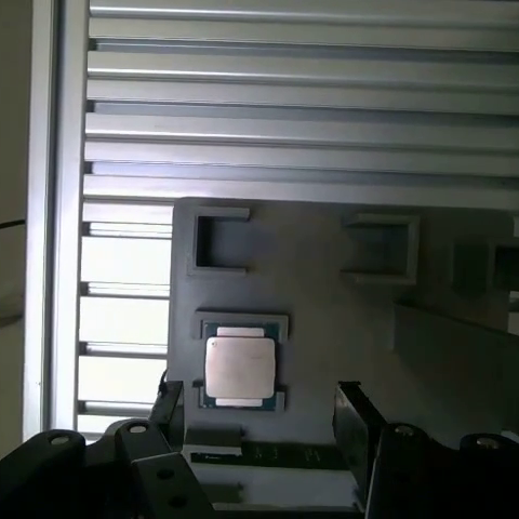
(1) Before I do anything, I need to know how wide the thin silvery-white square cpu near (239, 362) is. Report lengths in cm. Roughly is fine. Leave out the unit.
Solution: 4
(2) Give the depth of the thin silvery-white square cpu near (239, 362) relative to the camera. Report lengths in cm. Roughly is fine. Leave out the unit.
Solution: 26
